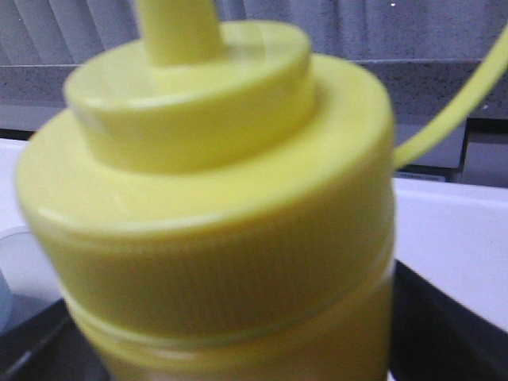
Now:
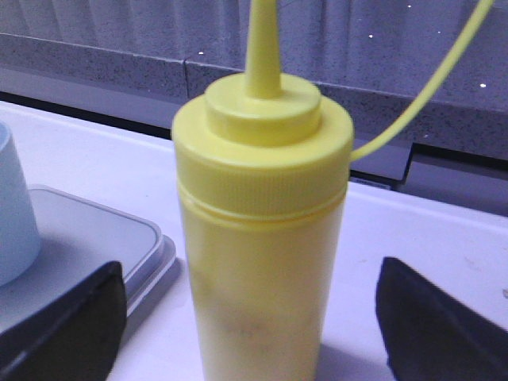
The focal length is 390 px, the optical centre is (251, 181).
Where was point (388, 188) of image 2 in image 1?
[442, 180]
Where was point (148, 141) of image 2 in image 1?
hidden
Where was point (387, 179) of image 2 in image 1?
[439, 169]
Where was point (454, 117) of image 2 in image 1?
out of view
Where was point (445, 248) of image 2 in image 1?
out of view
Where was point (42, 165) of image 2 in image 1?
hidden
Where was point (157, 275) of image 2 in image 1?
hidden
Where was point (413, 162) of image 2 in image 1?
[470, 143]
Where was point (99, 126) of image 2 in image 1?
hidden
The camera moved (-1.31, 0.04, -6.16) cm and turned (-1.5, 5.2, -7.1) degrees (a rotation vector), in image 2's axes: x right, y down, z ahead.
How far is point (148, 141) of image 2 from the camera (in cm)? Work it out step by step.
In image 1: hidden, so can't triangulate
Depth: about 45.2 cm
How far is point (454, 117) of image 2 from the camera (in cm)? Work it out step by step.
In image 1: out of view, so can't triangulate
Depth: about 31.3 cm
